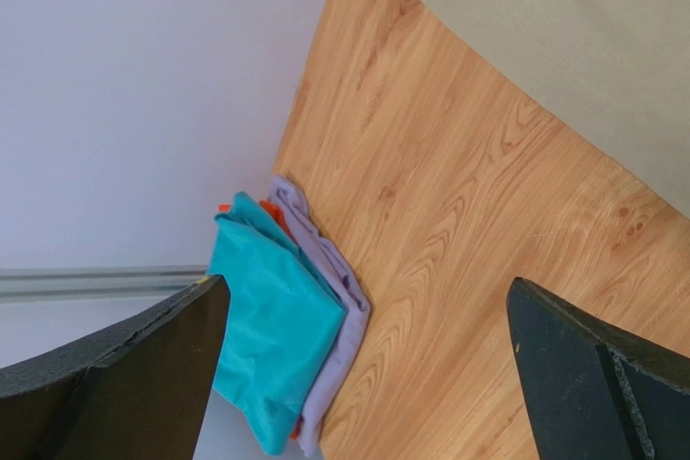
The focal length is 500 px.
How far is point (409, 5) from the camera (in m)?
0.425
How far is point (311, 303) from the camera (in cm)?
47.8
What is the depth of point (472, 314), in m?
0.359
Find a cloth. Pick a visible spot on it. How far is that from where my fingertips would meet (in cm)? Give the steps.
Where the fingertips would meet: pixel (367, 293), depth ≈ 14.9 cm
Cloth: pixel (286, 307), depth ≈ 50.7 cm
Forward = object depth - fingertip depth = 50.7 - 14.9 = 35.8 cm
Right of the fingertips ≈ -8.4 cm
Down from the fingertips ≈ 6.1 cm
Total distance = √(forward² + right² + down²) = √(35.8² + (-8.4)² + 6.1²) = 37.3 cm
